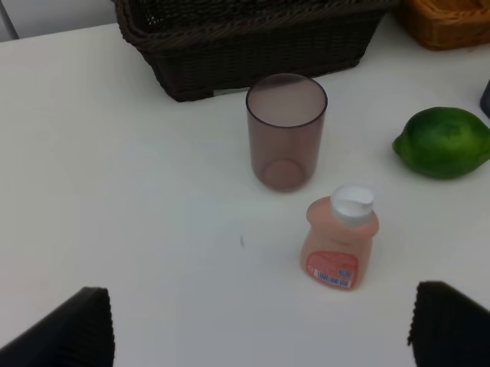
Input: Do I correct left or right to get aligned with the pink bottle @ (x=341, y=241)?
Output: Right
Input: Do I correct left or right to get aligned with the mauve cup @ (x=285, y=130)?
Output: Right
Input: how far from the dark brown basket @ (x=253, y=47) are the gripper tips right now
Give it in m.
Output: 0.404 meters
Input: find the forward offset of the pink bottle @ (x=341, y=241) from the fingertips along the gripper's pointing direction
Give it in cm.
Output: 18.5 centimeters
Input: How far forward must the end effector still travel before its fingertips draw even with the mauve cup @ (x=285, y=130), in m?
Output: 0.258 meters
